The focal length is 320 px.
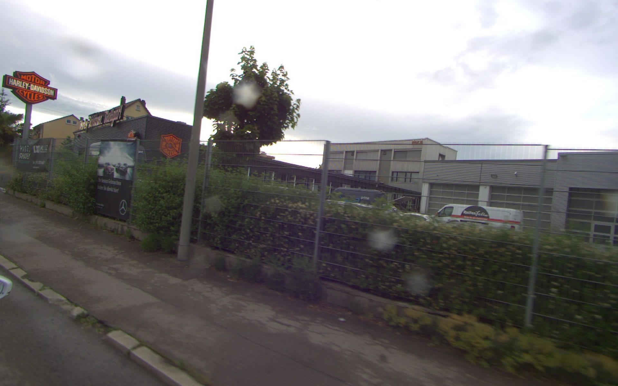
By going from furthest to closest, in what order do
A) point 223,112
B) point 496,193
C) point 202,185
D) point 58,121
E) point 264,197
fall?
point 58,121 > point 496,193 > point 223,112 > point 202,185 > point 264,197

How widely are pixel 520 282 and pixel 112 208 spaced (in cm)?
819

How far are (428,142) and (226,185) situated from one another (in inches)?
136

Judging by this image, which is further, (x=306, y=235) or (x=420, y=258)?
(x=306, y=235)

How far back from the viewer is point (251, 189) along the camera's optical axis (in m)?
5.34

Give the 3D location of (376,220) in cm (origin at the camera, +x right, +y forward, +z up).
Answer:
(88, 421, -24)

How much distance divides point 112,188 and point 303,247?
5.66 meters

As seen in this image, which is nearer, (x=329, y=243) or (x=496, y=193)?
(x=329, y=243)

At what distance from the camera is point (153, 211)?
20.6 feet

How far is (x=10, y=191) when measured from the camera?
12.1 m

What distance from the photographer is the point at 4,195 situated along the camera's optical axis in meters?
11.6

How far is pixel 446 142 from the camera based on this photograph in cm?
366

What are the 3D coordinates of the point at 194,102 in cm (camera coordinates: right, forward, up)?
(-202, 556, 167)

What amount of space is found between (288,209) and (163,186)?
3032 mm

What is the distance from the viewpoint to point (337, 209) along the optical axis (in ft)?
14.8

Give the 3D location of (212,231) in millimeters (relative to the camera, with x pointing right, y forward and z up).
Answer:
(-1784, 5775, -518)

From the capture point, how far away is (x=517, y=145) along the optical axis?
332 cm

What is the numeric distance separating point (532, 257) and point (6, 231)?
28.7ft

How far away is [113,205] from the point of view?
299 inches

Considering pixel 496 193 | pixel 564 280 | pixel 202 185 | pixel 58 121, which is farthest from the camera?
pixel 58 121

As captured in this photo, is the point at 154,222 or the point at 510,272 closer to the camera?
the point at 510,272

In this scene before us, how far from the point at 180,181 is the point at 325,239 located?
333cm

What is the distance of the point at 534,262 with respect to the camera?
321 centimetres
